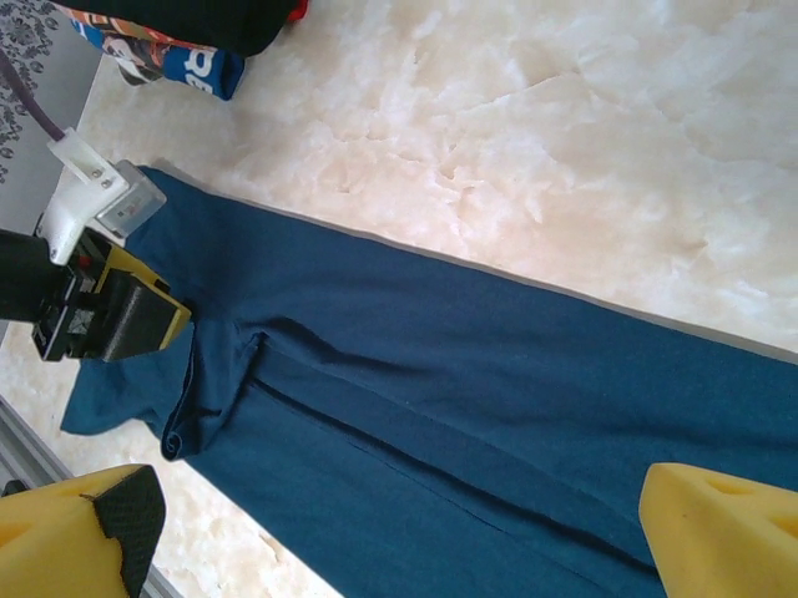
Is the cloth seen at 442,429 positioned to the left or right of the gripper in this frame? Right.
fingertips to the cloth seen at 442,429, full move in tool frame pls 2.6 centimeters to the right; 12.4 centimeters down; 16.5 centimeters forward.
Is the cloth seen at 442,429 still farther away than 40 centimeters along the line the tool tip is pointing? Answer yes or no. No.
